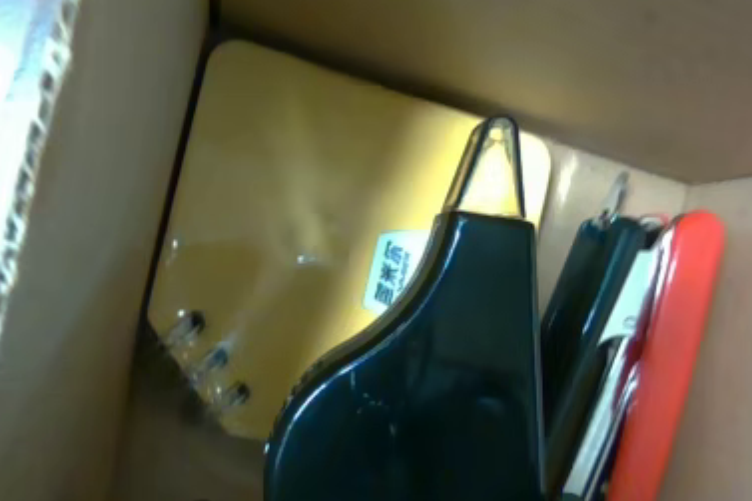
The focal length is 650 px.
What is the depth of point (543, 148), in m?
0.14
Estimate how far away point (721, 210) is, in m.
0.14
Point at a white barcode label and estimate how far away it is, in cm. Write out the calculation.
Location: (401, 246)
Edge pixels: (373, 310), (407, 231)
Size in pixels = √((407 - 373)² + (310 - 231)²) = 86 px
True size ≈ 1.8 cm
Depth = focal length × true size / size in pixels = 650 × 1.8 / 86 = 13.6 cm
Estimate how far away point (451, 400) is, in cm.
8.1
